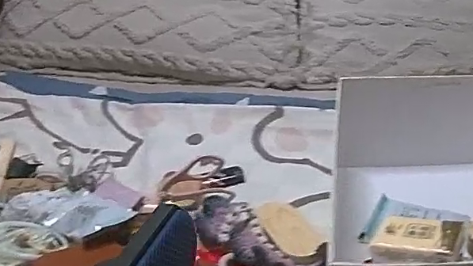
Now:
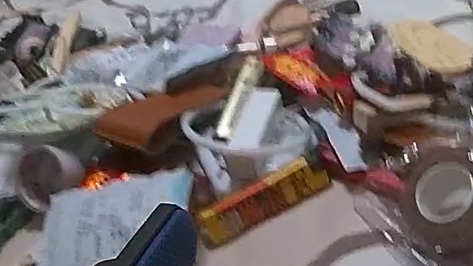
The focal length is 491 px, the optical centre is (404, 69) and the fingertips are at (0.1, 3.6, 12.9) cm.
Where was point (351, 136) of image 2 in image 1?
out of view
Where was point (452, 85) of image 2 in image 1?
out of view
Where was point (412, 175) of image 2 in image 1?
out of view
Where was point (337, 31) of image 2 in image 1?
[216, 210]
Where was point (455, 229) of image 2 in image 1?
out of view
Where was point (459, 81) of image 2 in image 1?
out of view
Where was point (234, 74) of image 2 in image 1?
[135, 234]
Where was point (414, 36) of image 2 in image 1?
[277, 220]
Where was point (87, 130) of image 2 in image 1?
out of view
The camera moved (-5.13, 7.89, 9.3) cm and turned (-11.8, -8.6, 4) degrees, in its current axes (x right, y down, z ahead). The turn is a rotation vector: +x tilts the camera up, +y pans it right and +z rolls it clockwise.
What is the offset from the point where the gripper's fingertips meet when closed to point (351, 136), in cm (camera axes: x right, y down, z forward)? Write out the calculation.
Match in image 1: out of view, so can't triangulate
Depth ≈ 28.1 cm
Right of the camera = (x - centre x) * depth / focal length = (351 - 404) * 28.1 / 491 = -3.0 cm
Down from the camera = (y - centre y) * depth / focal length = (136 - 69) * 28.1 / 491 = 3.8 cm
From the fingertips = (right, down, depth) - fingertips = (-3.0, 3.8, 28.1) - (0.1, 3.6, 12.9) = (-3.1, 0.2, 15.2) cm
Would the fingertips close on that exact spot? no
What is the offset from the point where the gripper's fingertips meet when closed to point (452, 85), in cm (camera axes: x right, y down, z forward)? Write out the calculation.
Match in image 1: out of view, so can't triangulate
Depth ≈ 29.9 cm
Right of the camera = (x - centre x) * depth / focal length = (452 - 404) * 29.9 / 491 = 2.9 cm
Down from the camera = (y - centre y) * depth / focal length = (85 - 69) * 29.9 / 491 = 1.0 cm
From the fingertips = (right, down, depth) - fingertips = (2.9, 1.0, 29.9) - (0.1, 3.6, 12.9) = (2.8, -2.6, 17.0) cm
Would the fingertips close on that exact spot? no
